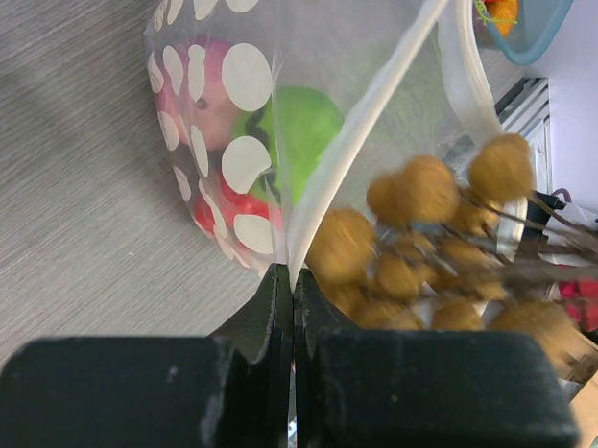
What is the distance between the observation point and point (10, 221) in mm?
257

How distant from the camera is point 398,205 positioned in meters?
0.129

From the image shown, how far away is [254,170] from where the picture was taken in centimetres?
18.3

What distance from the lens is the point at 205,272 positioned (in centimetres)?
35.9

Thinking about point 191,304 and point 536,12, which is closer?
point 191,304

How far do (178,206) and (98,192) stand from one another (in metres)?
0.063

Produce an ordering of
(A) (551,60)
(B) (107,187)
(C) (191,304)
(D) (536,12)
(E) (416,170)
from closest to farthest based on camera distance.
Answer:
1. (E) (416,170)
2. (B) (107,187)
3. (C) (191,304)
4. (D) (536,12)
5. (A) (551,60)

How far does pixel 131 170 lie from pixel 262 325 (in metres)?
0.251

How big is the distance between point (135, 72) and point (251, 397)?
28.9 centimetres

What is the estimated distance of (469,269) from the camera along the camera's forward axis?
0.420ft

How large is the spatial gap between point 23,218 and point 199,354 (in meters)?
0.294

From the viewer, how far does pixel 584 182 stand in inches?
28.16

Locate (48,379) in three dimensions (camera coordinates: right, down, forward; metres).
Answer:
(-0.021, 0.013, 0.032)

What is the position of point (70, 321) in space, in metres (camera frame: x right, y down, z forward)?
(-0.183, 0.078, 0.298)

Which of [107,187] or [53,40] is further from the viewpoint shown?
[107,187]

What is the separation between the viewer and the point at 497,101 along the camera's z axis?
22.95 inches

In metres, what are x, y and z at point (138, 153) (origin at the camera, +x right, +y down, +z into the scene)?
(-0.126, -0.056, 0.295)

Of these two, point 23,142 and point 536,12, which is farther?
point 536,12

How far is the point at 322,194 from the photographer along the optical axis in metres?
0.118

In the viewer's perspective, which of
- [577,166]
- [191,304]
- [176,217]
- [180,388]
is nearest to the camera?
[180,388]

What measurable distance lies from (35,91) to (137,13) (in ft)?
0.291

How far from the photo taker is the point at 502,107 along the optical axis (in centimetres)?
60.8

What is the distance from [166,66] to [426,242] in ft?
0.658
